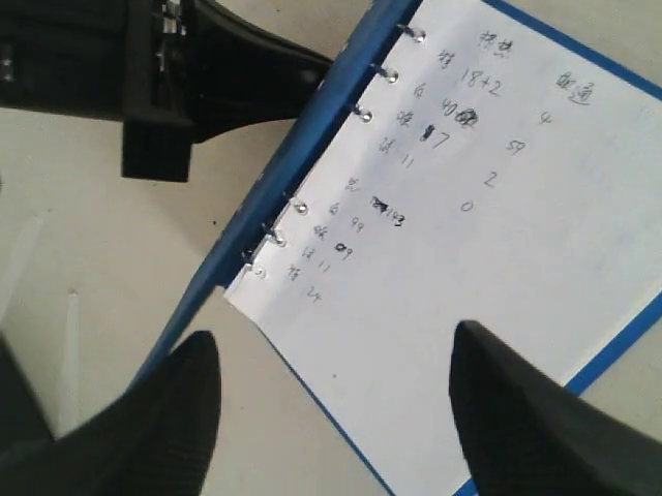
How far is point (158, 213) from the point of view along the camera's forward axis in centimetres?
31.5

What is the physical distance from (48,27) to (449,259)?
166 millimetres

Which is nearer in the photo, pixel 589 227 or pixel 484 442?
pixel 484 442

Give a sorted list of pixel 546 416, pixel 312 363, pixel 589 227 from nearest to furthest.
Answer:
pixel 546 416 → pixel 589 227 → pixel 312 363

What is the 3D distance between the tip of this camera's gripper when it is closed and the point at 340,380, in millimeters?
122

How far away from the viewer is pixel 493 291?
205 millimetres

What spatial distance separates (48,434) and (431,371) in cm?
28.6

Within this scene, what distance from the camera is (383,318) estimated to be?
0.226 m

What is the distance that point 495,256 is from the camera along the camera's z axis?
8.09 inches

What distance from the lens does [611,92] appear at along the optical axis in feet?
0.617

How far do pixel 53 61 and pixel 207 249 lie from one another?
14.4cm

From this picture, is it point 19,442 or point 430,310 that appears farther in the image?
point 19,442

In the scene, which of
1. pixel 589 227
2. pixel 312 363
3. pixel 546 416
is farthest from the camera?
pixel 312 363

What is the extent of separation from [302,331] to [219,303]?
62 mm

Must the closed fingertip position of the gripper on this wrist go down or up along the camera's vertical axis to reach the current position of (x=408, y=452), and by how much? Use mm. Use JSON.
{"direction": "down", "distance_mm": 61}

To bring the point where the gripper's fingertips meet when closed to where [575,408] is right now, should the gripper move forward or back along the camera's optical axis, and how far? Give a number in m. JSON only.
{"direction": "back", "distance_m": 0.039}

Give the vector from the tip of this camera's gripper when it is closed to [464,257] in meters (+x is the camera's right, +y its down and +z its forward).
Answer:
(0.054, -0.021, 0.091)

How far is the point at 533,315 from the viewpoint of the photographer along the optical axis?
0.197 m

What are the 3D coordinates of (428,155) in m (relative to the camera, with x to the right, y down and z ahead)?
(0.042, -0.030, 0.219)

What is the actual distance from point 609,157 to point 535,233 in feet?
0.122

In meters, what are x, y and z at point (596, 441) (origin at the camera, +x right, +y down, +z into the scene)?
(0.037, 0.030, 0.071)

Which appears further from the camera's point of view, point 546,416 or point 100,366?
point 100,366

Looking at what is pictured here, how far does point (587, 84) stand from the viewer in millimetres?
192

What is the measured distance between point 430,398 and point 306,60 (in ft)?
0.493

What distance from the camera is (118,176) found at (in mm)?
337

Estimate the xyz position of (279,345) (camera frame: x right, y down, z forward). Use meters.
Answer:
(-0.024, 0.059, 0.251)

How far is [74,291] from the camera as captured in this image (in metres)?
0.355
